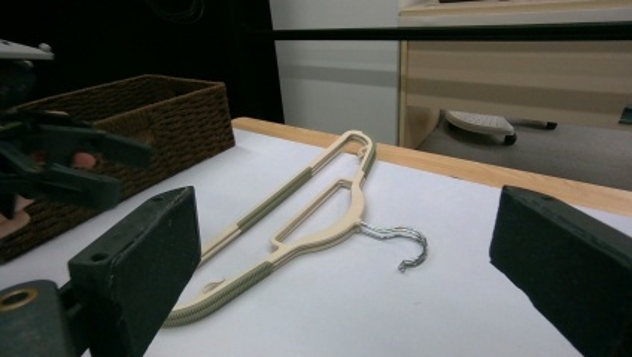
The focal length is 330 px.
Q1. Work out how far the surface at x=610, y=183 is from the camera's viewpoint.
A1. 139.4 centimeters

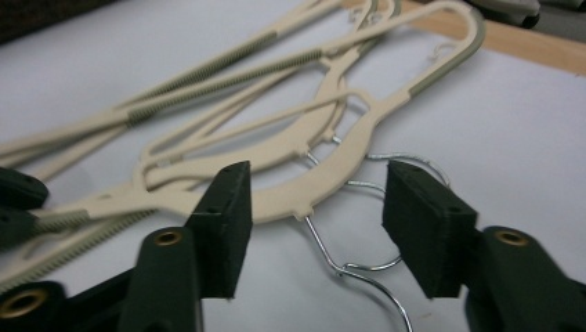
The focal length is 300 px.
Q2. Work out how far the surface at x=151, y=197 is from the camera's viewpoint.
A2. 16.4 centimeters

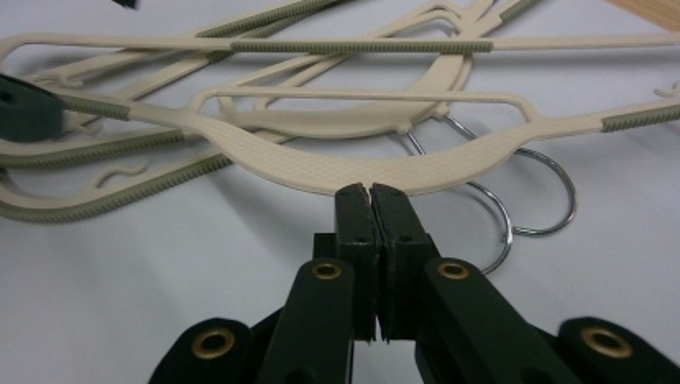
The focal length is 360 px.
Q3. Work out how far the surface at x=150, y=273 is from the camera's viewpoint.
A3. 14.8 centimeters

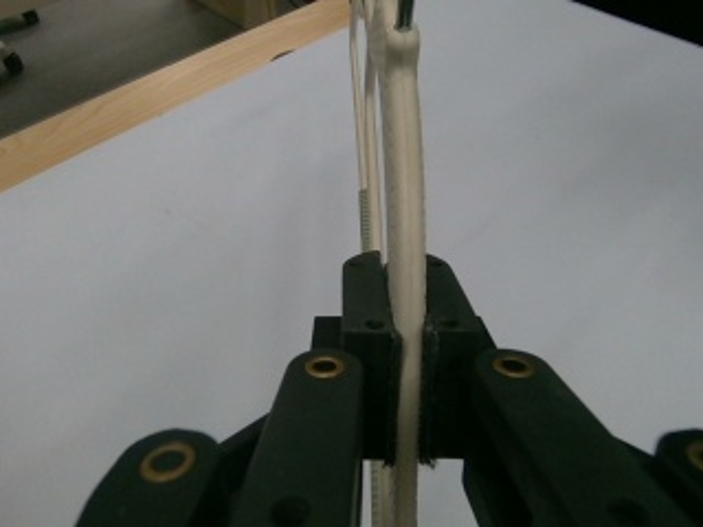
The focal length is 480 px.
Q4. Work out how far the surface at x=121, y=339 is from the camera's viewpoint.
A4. 25.0 centimeters

